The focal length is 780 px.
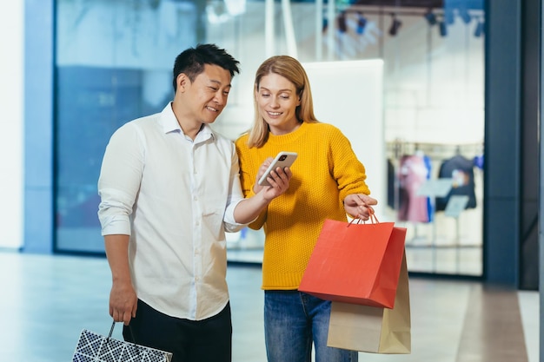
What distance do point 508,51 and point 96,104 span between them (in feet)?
21.8

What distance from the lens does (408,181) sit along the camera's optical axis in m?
11.0

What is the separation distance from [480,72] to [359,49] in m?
1.77

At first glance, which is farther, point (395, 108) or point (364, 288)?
point (395, 108)

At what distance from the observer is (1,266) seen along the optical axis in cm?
1121

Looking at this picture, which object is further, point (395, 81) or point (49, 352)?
point (395, 81)

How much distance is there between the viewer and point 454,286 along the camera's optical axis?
10000 mm

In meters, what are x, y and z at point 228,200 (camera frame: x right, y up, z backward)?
(-0.14, -0.07, -2.56)

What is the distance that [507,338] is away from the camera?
21.3 ft

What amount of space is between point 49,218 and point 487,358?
9.27 metres

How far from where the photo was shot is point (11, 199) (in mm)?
13414

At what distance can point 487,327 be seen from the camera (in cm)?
701

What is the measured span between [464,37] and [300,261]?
882 centimetres

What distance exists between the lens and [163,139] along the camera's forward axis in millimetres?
2438

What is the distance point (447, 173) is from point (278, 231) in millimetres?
8552

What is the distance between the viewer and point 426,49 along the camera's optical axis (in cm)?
1094

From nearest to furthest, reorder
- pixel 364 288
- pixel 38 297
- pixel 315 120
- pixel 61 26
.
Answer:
pixel 364 288, pixel 315 120, pixel 38 297, pixel 61 26

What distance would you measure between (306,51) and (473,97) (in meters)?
2.60

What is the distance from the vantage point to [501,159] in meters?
10.6

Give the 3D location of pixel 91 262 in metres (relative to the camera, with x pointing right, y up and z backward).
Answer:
(-2.80, -1.27, -12.10)

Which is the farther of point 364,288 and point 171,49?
point 171,49

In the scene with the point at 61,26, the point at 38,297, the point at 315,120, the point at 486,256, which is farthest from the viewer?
the point at 61,26

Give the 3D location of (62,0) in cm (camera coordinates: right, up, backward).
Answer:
(-353, 304, -1309)
